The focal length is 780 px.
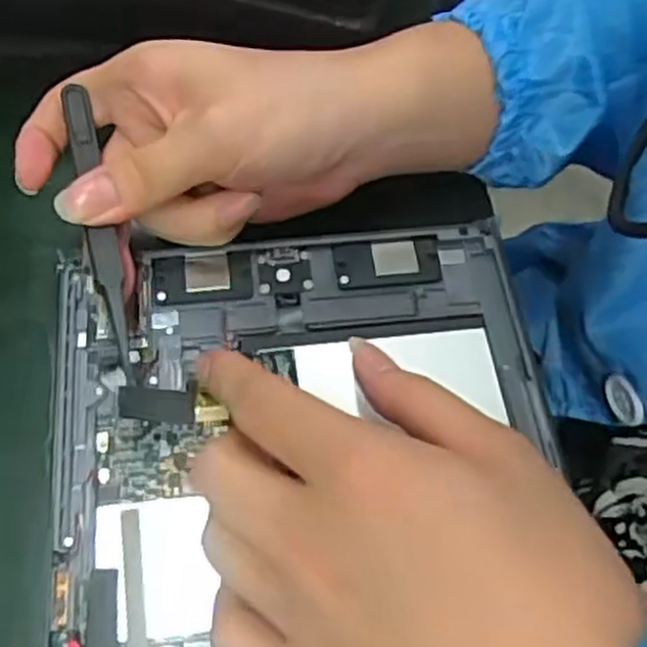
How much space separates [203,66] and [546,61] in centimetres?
13.5

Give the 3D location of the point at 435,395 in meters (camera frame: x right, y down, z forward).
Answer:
(0.033, 0.020, 0.244)

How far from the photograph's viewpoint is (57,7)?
310 mm

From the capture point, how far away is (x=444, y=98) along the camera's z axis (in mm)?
292

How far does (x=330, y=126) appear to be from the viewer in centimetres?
26.4

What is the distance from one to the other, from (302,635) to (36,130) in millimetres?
188

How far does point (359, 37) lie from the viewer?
292mm

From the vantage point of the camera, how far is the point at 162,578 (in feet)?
0.834

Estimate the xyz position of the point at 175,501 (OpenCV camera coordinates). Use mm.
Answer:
(-49, 56, 262)

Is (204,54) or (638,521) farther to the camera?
(638,521)

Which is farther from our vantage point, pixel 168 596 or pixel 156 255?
pixel 156 255

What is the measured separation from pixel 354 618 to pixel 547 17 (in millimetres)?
228

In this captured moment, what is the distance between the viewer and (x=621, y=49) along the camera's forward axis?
1.050 ft

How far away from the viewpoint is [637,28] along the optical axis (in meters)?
0.318

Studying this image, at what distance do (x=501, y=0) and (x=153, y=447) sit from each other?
0.709ft

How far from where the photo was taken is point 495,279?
0.303 m

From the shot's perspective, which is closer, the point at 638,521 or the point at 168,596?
the point at 168,596

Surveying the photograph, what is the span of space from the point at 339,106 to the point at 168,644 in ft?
0.585

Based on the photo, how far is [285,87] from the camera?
25.8 cm

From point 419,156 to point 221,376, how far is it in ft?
0.414

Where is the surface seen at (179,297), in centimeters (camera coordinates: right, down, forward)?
(-5.4, -1.1, 29.0)
